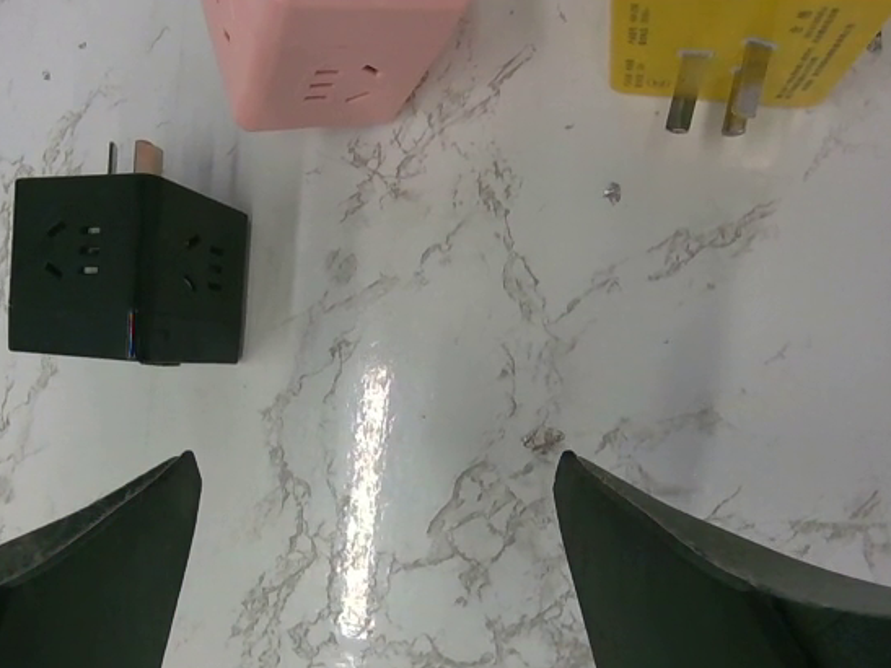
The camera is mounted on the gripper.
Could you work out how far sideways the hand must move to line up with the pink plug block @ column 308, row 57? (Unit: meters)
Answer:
Looks like 0.018 meters to the left.
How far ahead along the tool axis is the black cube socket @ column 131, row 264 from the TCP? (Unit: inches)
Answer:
It's 2.9 inches.
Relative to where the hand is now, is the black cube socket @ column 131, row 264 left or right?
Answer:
Left for the black cube socket @ column 131, row 264.
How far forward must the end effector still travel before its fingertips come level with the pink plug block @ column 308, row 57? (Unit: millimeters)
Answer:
About 103 millimeters along the axis.
